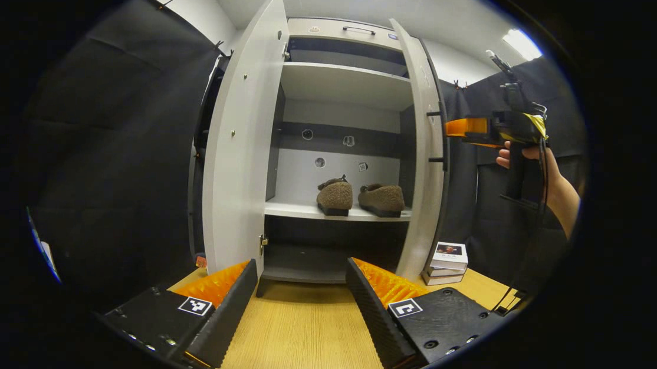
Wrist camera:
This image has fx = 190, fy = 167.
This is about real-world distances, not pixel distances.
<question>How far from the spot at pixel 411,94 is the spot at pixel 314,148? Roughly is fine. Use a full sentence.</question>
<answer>A string stretched from the spot at pixel 314,148 to the spot at pixel 411,94 would measure 415 mm.</answer>
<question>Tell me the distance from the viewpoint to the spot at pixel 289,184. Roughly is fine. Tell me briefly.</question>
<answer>The spot at pixel 289,184 sits 689 mm from the camera.</answer>
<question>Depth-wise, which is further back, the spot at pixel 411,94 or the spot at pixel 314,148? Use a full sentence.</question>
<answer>In terms of distance to the camera, between the spot at pixel 411,94 and the spot at pixel 314,148 the larger belongs to the spot at pixel 314,148.</answer>
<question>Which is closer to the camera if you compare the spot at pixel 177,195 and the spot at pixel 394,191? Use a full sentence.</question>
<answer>Comparing how far the spot at pixel 177,195 and the spot at pixel 394,191 are from the camera, the nearer is the spot at pixel 394,191.</answer>
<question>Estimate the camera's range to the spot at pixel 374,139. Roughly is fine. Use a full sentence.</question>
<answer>From where the picture was taken, the spot at pixel 374,139 is about 699 mm away.</answer>
